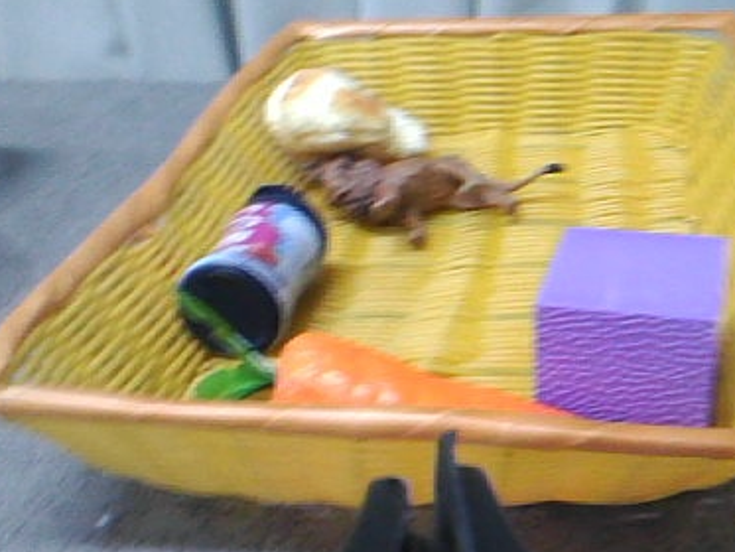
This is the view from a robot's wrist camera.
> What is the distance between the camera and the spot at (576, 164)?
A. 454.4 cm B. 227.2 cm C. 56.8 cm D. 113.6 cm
C
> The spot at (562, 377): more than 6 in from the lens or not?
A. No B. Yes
B
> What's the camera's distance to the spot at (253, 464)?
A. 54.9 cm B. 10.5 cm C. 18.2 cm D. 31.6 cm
D
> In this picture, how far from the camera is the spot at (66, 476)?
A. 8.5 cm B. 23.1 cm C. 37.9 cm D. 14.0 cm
C
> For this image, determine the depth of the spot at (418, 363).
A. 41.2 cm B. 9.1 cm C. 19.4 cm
A
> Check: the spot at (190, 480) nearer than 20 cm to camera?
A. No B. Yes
A
